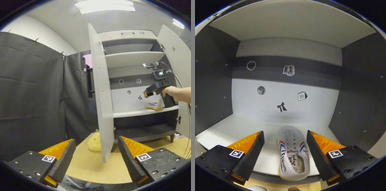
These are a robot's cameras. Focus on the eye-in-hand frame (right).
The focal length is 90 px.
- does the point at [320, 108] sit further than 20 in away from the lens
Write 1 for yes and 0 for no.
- 0
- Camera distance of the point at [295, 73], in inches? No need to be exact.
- 12 in
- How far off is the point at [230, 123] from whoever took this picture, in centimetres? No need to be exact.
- 26 cm
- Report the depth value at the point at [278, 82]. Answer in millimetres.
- 321 mm
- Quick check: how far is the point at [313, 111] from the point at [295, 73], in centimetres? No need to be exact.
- 19 cm
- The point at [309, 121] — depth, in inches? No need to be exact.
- 14 in
